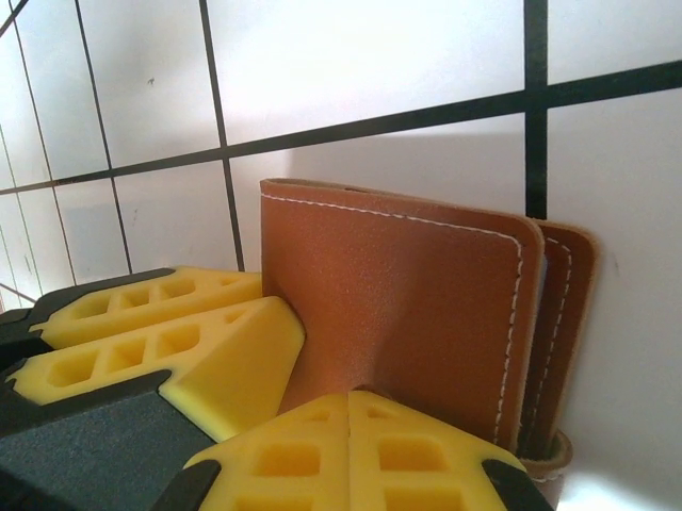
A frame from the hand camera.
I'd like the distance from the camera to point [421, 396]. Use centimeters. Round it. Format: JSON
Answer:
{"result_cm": 9}
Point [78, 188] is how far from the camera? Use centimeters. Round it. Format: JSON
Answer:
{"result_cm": 24}
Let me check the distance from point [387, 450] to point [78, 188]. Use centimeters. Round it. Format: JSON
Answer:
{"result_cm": 25}
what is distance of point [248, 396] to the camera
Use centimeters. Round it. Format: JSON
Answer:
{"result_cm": 10}
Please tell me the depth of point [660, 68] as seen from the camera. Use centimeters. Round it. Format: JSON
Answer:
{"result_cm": 6}
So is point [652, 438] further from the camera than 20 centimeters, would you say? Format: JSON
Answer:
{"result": false}
